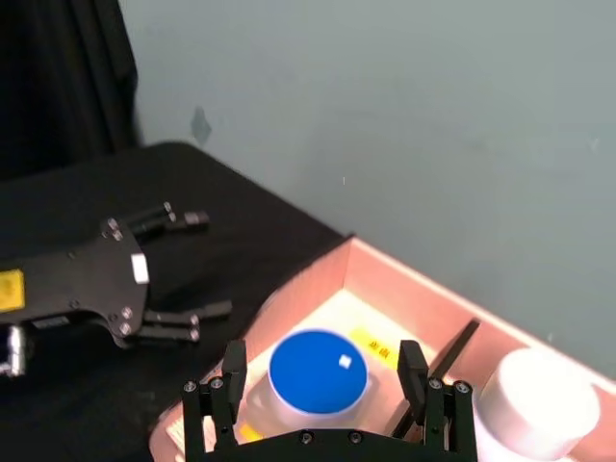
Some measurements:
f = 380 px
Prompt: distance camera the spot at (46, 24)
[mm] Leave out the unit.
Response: 674

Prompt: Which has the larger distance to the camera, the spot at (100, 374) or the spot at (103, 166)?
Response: spot at (103, 166)

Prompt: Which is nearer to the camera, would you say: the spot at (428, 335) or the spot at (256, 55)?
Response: spot at (428, 335)

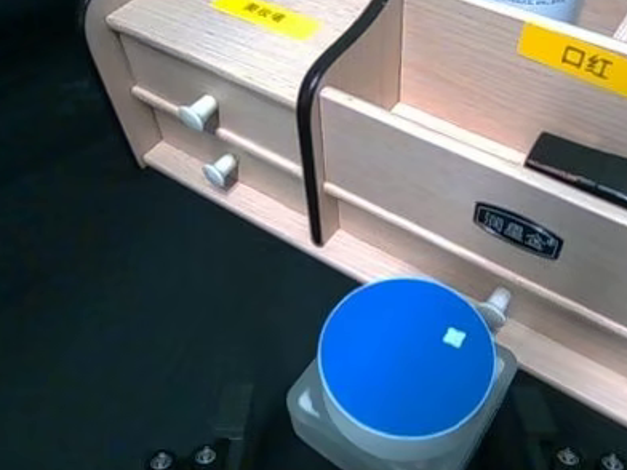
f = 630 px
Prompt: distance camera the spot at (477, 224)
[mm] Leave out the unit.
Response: 209

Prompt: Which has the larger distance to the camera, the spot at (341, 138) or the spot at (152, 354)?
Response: spot at (152, 354)

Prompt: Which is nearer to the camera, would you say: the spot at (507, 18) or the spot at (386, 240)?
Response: spot at (507, 18)

